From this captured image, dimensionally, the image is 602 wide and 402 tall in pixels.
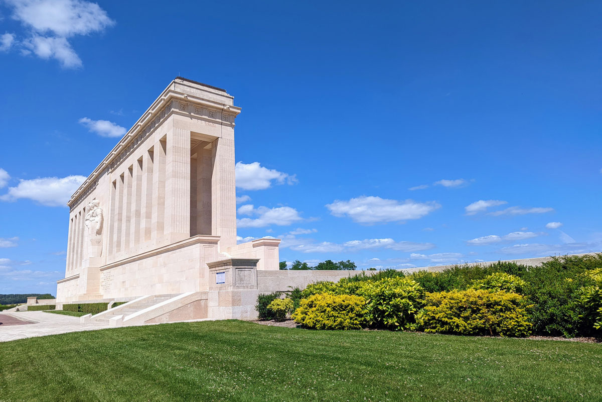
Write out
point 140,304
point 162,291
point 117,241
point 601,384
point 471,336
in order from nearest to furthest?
point 601,384, point 471,336, point 140,304, point 162,291, point 117,241

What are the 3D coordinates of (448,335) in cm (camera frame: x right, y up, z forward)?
(377, -345, 989)

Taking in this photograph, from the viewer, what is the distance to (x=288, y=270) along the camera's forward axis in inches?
776

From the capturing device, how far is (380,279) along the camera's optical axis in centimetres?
1641

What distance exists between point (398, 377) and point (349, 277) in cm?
1206

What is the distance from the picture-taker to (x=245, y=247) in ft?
82.1

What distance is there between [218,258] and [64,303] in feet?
98.0

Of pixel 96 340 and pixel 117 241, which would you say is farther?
pixel 117 241

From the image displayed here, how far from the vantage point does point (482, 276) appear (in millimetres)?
14461

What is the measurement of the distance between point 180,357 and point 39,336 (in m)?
8.25

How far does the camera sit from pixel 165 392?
19.4 ft

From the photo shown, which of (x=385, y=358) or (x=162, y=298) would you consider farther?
(x=162, y=298)

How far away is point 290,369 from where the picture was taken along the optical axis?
674 cm

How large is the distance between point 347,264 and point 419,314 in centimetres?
5625

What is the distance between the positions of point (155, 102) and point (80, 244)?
35.4 metres

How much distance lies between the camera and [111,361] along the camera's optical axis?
8359mm

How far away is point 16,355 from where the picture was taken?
10031 mm

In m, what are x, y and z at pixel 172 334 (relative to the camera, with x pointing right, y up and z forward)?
(-3.91, -4.05, 11.76)

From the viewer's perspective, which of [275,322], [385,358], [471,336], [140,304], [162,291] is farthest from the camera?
[162,291]

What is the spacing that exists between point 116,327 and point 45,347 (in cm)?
373

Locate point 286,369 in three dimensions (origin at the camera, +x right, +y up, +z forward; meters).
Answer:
(-0.25, -2.95, 6.79)

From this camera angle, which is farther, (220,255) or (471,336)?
(220,255)

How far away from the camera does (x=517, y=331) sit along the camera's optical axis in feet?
31.7
